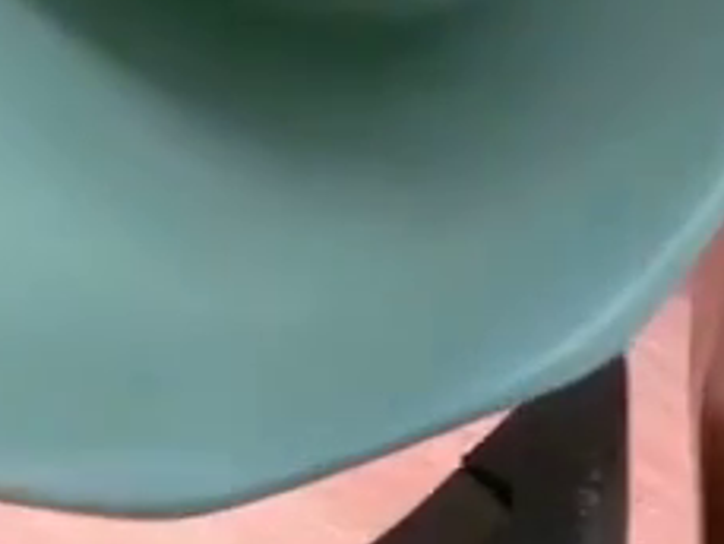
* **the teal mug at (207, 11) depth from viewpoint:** 13.3 cm.
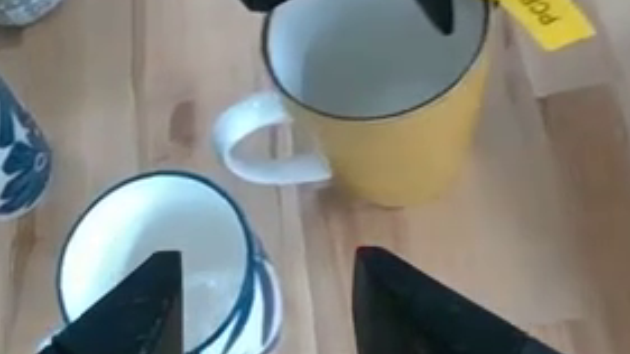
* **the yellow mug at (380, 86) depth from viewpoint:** 32.3 cm.
